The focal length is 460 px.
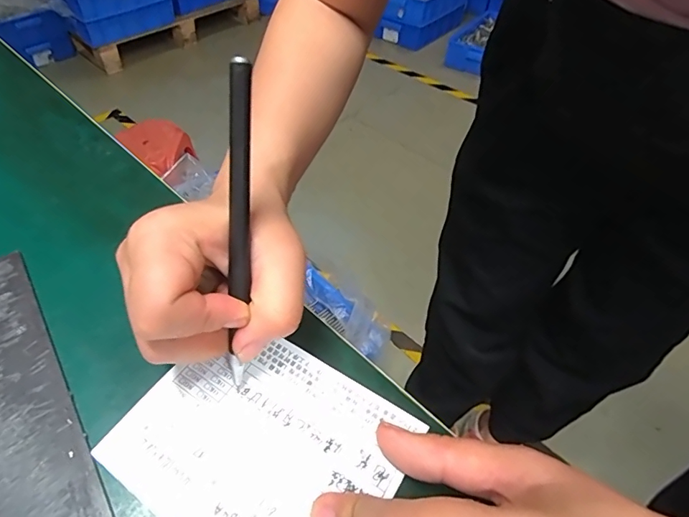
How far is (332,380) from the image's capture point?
0.695 ft

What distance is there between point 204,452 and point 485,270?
451 millimetres

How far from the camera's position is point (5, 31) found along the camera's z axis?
1488 millimetres

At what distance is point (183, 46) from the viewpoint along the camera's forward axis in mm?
1850

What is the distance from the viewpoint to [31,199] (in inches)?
10.99

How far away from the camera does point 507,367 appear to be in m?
0.709

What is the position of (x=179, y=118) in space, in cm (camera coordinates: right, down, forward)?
(-72.0, -60.7, 191.5)

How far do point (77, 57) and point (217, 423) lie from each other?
204.1 cm

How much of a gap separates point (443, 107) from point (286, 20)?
1.510 meters

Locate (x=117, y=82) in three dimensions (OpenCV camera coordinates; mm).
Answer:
(-898, -696, 1709)

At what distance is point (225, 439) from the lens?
189 millimetres

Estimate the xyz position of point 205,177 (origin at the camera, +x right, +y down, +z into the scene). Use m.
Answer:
(-0.359, -0.209, 1.138)

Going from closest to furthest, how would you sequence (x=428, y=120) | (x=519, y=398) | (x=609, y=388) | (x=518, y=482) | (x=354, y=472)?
(x=518, y=482) < (x=354, y=472) < (x=609, y=388) < (x=519, y=398) < (x=428, y=120)

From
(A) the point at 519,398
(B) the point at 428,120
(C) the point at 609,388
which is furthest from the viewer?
(B) the point at 428,120

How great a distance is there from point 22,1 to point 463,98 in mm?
1644

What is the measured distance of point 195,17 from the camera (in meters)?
1.829

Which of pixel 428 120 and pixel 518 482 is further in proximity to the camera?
pixel 428 120

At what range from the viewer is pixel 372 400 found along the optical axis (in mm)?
207

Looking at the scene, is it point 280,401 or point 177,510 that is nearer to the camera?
point 177,510

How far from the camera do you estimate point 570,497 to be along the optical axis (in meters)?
0.150

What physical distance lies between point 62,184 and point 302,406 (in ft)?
0.755

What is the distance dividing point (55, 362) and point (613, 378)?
667mm

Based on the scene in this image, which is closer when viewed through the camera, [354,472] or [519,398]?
[354,472]
